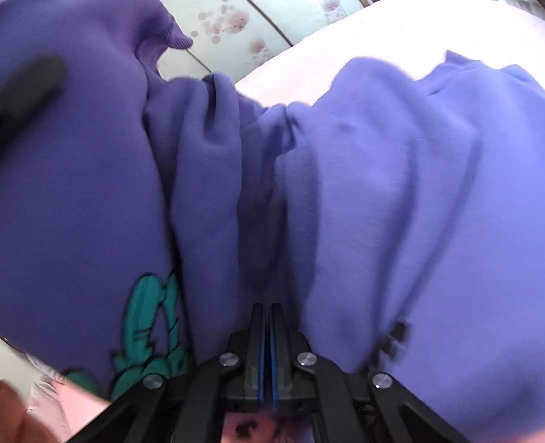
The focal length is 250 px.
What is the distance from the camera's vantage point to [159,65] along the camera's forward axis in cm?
175.5

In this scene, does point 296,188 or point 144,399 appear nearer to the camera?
point 144,399

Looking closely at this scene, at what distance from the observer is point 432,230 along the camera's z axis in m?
0.104

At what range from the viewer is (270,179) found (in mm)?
134

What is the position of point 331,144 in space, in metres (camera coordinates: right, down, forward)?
(0.033, -0.045, 0.133)

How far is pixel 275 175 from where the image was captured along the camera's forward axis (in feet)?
0.447

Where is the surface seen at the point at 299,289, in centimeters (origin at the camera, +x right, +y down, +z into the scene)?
(1.4, 3.4, 12.1)

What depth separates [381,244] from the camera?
0.107 metres

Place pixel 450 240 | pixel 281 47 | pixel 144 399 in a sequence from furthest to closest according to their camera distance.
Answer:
pixel 281 47 → pixel 450 240 → pixel 144 399

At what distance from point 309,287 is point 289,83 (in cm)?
51.5

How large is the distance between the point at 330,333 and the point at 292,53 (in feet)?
3.438

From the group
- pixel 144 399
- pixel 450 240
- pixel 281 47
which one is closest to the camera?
pixel 144 399

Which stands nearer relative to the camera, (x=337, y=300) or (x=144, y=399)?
(x=144, y=399)

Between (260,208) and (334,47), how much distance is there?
606 mm

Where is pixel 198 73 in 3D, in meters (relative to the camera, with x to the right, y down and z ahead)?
(-0.645, -1.348, 1.840)

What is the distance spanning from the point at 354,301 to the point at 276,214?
60 millimetres

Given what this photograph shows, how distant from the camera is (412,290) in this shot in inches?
3.91

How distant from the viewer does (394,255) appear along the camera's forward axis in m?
0.108

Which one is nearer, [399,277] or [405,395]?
[405,395]

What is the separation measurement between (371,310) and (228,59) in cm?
218.5

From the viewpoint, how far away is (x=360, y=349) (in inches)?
3.83

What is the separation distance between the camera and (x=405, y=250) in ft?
0.351

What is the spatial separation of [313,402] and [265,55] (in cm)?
213.9
